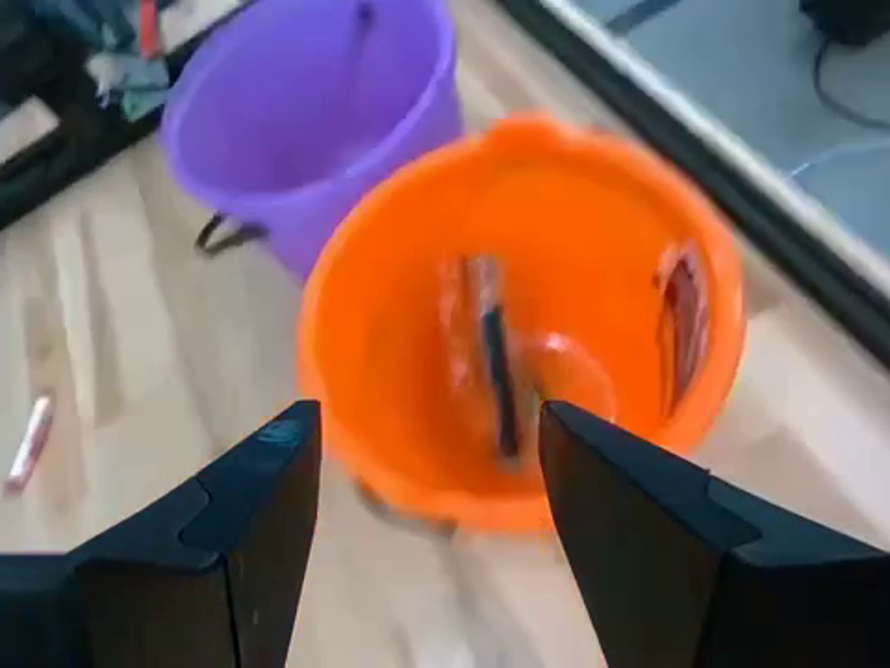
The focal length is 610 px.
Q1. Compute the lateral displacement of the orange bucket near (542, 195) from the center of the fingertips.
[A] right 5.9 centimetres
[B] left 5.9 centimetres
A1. A

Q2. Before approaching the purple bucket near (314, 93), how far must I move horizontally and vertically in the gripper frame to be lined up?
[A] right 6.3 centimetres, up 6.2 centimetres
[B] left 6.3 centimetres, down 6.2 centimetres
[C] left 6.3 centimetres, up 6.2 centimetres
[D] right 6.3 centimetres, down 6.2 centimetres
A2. C

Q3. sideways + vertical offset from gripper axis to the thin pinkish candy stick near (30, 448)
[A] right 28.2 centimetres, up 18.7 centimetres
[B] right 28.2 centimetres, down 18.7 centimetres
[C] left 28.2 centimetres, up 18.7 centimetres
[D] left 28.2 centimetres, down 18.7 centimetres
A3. D

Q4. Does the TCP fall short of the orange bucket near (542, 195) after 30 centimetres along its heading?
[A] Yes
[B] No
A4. B

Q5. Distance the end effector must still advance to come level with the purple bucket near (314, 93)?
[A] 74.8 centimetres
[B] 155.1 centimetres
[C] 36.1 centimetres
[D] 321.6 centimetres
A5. C

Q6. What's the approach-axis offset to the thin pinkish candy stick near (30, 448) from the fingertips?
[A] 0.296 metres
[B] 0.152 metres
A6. A

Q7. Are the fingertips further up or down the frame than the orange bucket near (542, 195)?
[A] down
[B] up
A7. A

